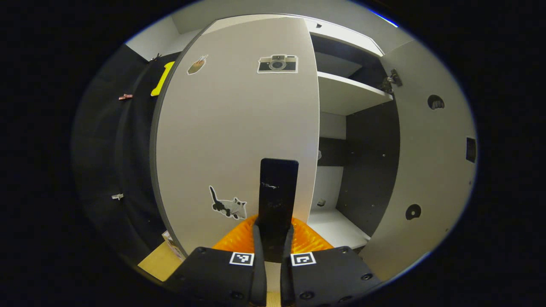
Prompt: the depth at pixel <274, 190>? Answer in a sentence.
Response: Its depth is about 114 mm.

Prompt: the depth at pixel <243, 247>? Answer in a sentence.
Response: Its depth is about 75 mm.

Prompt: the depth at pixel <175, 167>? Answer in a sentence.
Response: Its depth is about 158 mm.

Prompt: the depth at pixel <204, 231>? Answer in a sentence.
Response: Its depth is about 168 mm.

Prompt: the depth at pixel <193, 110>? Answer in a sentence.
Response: Its depth is about 152 mm.

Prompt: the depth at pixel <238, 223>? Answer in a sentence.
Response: Its depth is about 166 mm.

